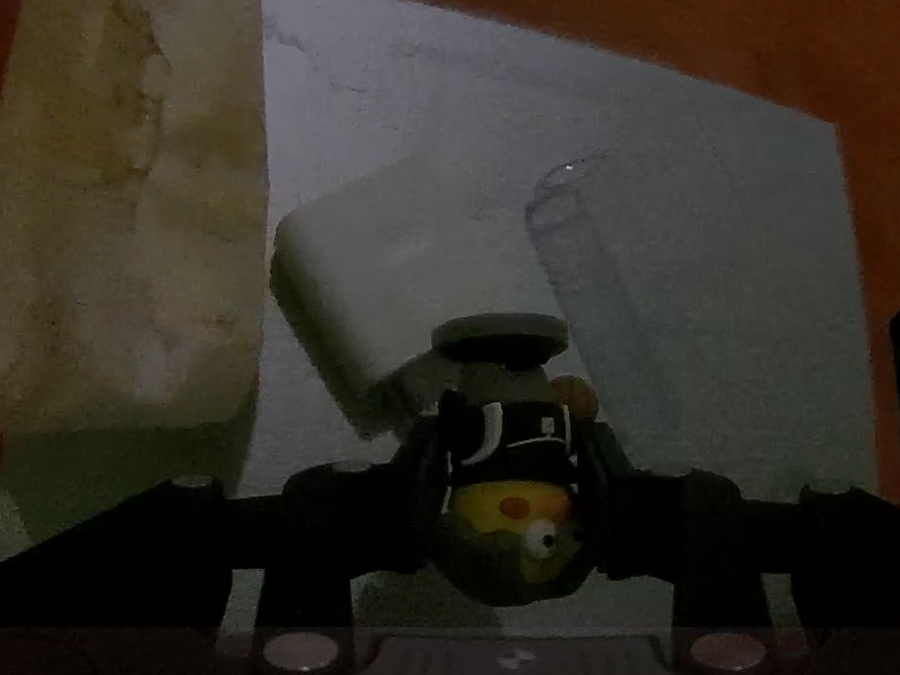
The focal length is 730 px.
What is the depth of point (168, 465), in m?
0.21
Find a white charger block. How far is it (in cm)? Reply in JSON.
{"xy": [346, 270], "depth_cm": 21.6}
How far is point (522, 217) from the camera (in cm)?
25.7
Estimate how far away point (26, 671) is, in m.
0.05
